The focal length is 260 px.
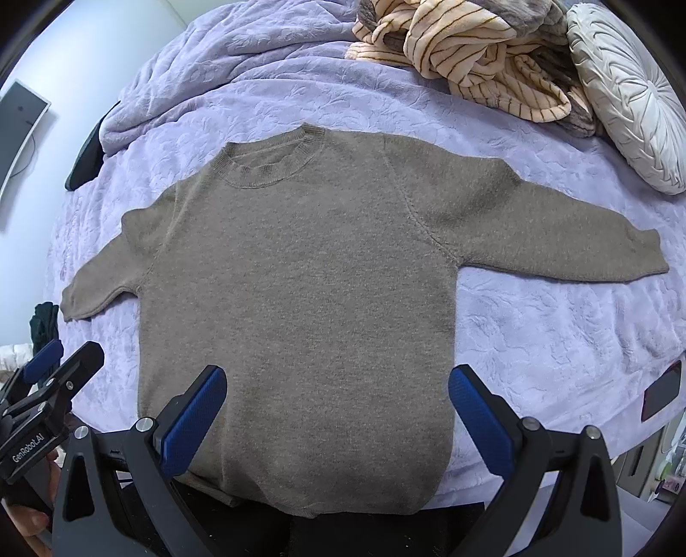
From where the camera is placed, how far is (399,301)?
25.2cm

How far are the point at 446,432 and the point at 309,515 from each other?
0.18 m

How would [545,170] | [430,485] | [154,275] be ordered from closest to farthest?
1. [430,485]
2. [545,170]
3. [154,275]

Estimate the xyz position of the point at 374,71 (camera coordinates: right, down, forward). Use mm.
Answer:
(60, -347, 305)

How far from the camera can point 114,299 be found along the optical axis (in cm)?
34.0

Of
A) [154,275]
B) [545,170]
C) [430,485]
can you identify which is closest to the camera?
[430,485]

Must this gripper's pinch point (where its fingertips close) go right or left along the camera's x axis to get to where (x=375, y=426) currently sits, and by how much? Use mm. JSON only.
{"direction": "right", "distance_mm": 35}

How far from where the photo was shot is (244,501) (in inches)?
9.51

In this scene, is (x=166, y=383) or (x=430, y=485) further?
(x=166, y=383)

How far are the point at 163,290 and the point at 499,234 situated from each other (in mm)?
431

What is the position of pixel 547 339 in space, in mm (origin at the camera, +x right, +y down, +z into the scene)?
(225, 51, 212)

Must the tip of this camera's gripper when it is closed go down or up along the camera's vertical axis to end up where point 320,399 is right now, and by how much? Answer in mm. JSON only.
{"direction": "down", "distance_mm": 68}

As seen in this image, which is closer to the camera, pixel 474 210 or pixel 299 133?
pixel 474 210

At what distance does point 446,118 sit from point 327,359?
352 mm

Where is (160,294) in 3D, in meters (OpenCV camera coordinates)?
(-0.249, 0.004, 0.313)

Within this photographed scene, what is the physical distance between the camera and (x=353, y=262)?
272mm

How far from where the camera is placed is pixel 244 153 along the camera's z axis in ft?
1.09

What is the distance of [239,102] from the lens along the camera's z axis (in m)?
0.36

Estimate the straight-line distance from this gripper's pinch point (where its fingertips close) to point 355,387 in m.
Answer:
0.12

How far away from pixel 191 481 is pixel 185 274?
280mm

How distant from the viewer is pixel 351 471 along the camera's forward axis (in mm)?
215

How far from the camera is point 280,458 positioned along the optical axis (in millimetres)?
228

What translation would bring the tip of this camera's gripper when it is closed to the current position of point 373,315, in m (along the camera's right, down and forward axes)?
(0.035, -0.014, 0.125)

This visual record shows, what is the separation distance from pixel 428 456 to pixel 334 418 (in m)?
0.10

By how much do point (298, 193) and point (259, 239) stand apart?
7.4 cm

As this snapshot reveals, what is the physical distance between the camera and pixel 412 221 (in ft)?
0.88

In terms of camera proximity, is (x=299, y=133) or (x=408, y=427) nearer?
(x=408, y=427)
